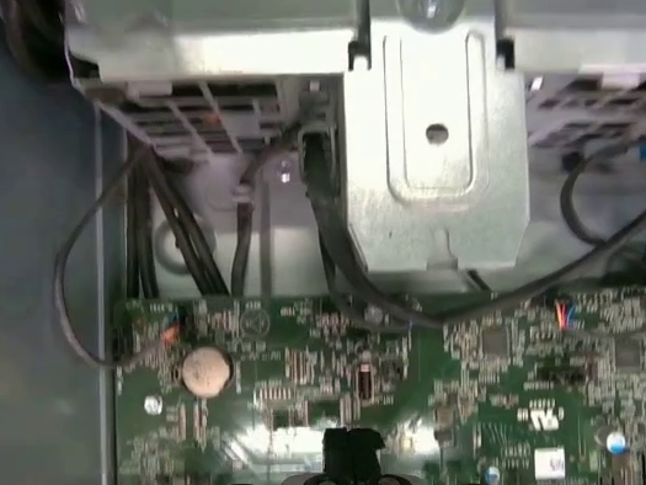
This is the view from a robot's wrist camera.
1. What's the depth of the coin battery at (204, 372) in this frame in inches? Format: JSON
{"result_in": 7.8}
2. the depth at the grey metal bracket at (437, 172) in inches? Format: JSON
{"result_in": 5.1}
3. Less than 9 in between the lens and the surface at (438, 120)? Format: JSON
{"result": true}
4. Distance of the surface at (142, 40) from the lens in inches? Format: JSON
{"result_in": 5.1}
